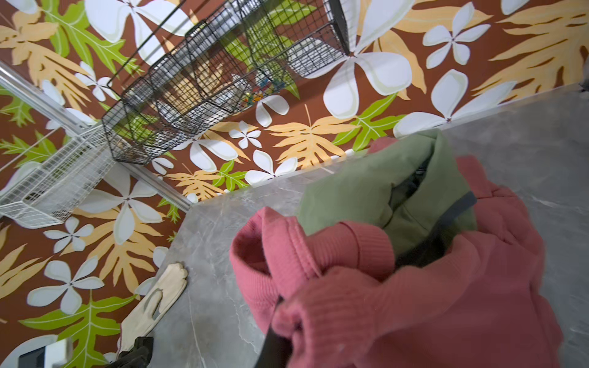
<question>i need the depth for the green fabric at <359, 190></question>
<answer>25.7 centimeters</answer>
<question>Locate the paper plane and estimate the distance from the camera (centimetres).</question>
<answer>No paper plane in view</answer>
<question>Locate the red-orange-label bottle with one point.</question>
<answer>No red-orange-label bottle visible</answer>
<question>Need depth of point <162, 28> from the camera.</question>
<answer>42.5 centimeters</answer>
